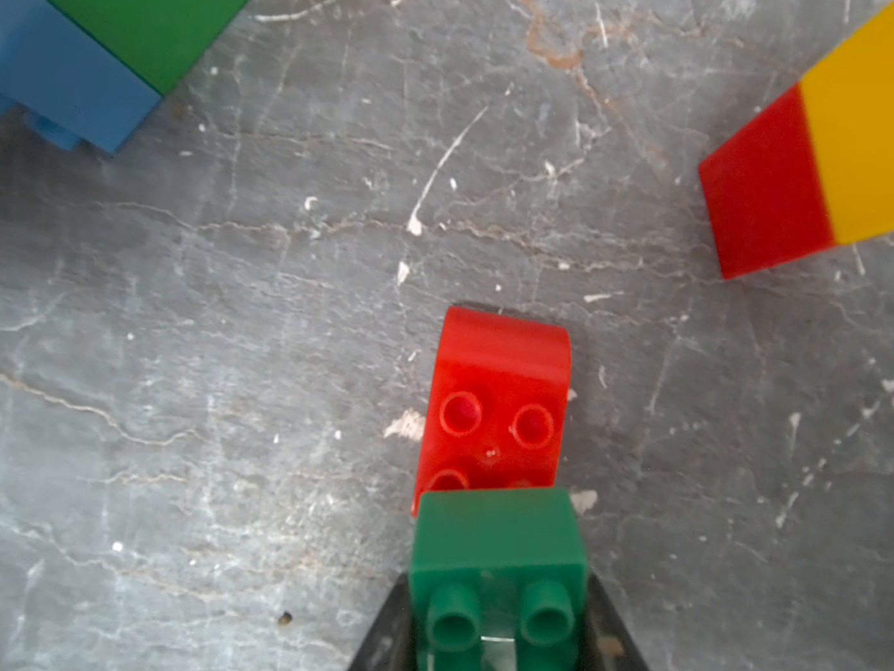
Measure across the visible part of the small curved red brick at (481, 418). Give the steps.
Real size ≈ 3.1 cm
Edge pixels: (428, 410), (562, 432)
Size in pixels = √((562 − 428)² + (432 − 410)²) = 136 px
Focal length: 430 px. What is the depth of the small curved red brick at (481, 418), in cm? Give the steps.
Distance = focal length × real size ÷ size in pixels = 430 × 3.1 ÷ 136 = 9.8 cm
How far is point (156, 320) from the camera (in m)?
0.112
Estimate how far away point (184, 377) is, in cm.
11.2
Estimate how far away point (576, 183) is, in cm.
12.0
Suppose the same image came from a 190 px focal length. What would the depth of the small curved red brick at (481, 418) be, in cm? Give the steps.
Distance = focal length × real size ÷ size in pixels = 190 × 3.1 ÷ 136 = 4.3 cm
